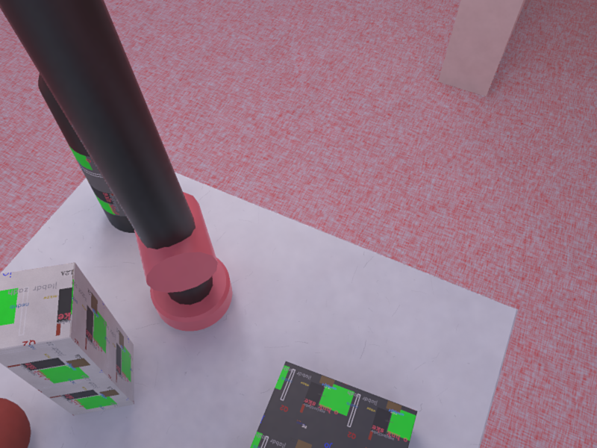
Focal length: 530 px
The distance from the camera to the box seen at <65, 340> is 16.9 inches.
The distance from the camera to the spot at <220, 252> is 27.5 inches.
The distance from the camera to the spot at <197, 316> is 24.1 inches.
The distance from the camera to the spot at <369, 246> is 56.2 inches.
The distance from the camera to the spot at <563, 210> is 58.8 inches.
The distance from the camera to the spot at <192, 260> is 20.6 inches.
